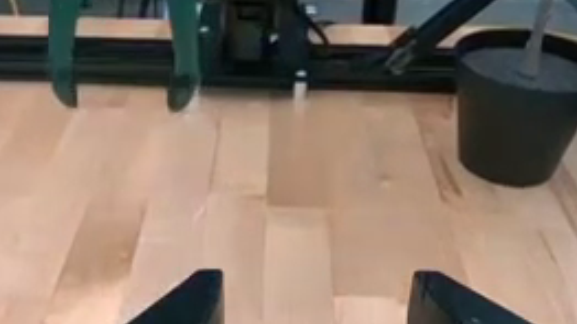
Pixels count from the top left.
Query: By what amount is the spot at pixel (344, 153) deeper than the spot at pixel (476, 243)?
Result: 9.9cm.
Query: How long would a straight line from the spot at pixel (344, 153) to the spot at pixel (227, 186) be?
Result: 11.7cm.
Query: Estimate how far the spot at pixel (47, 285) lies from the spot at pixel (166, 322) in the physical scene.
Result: 42.5cm.
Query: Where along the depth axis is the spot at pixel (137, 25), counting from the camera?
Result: 83.0cm.
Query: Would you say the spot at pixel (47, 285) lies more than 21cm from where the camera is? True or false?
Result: True.
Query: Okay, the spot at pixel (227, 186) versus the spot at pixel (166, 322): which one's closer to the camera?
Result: The spot at pixel (166, 322).
